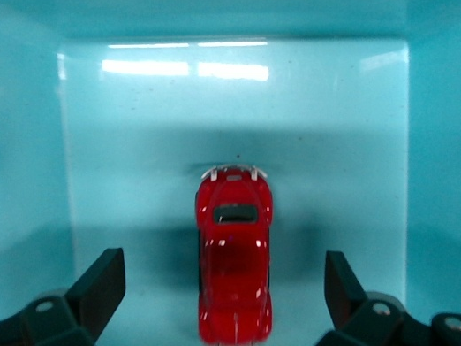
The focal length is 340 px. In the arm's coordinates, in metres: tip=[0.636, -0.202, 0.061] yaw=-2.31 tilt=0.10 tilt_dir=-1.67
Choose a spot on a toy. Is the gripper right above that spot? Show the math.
Toy: at (233, 199)
Going straight down, the gripper lands at: (226, 242)
Offset right in the picture ~ 0.005 m
Offset up in the picture ~ 0.022 m
Picture right, in the arm's axes = (cos(yaw), sin(yaw)) = (cos(-2.31), sin(-2.31)) = (-0.674, -0.739)
Picture up, in the arm's axes = (-sin(yaw), cos(yaw)) = (0.739, -0.674)
Move = offset right * picture right + offset up * picture up = 0.005 * (-0.674, -0.739) + 0.022 * (0.739, -0.674) = (0.013, -0.019) m
New position = tip + move = (0.636, -0.202) + (0.013, -0.019) = (0.649, -0.221) m
Distance to move = sqrt(0.013**2 + (-0.019)**2) = 0.023 m
Lined up (within 0.02 m)? 0.023 >= 0.02, so no
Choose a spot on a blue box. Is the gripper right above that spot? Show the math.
Blue box: at (363, 72)
Going straight down, the gripper lands at: (226, 242)
Offset right in the picture ~ 0.091 m
Offset up in the picture ~ 0.096 m
Picture right, in the arm's axes = (cos(yaw), sin(yaw)) = (cos(-2.31), sin(-2.31)) = (-0.674, -0.739)
Picture up, in the arm's axes = (-sin(yaw), cos(yaw)) = (0.739, -0.674)
Move = offset right * picture right + offset up * picture up = 0.091 * (-0.674, -0.739) + 0.096 * (0.739, -0.674) = (0.010, -0.132) m
New position = tip + move = (0.636, -0.202) + (0.010, -0.132) = (0.646, -0.334) m
Distance to move = sqrt(0.010**2 + (-0.132)**2) = 0.132 m
Lined up (within 0.02 m)? 0.132 >= 0.02, so no
